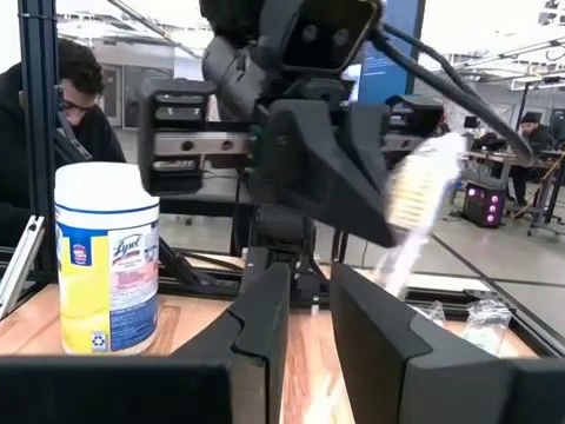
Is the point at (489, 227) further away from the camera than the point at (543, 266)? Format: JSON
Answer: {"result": true}
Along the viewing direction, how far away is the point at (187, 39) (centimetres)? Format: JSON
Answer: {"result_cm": 477}
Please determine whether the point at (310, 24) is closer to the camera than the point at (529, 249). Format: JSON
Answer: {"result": true}
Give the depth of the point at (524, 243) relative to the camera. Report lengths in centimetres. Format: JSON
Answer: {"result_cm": 416}
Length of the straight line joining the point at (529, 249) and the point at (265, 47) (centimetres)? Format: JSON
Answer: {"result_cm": 460}
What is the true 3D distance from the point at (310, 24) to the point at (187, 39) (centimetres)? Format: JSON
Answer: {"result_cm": 517}
